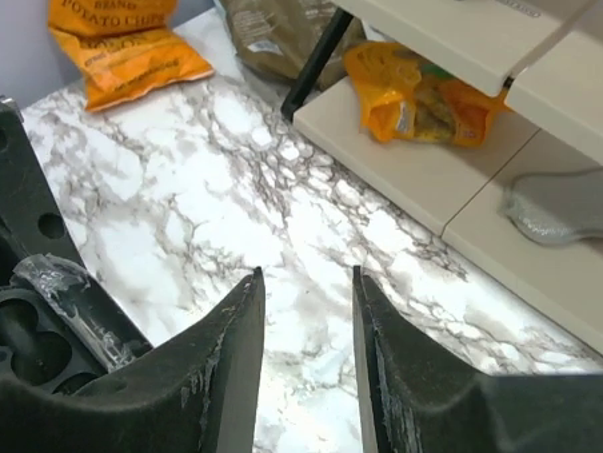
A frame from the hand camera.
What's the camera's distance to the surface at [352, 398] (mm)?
485 mm
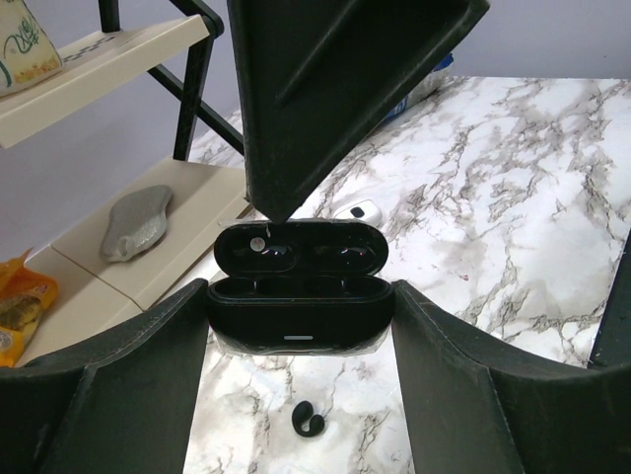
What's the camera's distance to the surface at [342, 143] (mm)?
110 mm
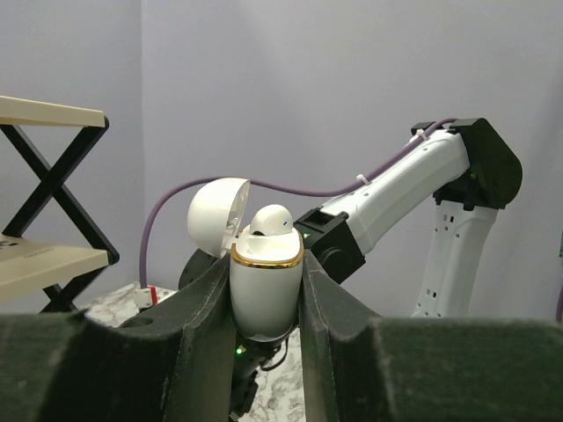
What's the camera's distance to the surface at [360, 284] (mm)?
819 mm
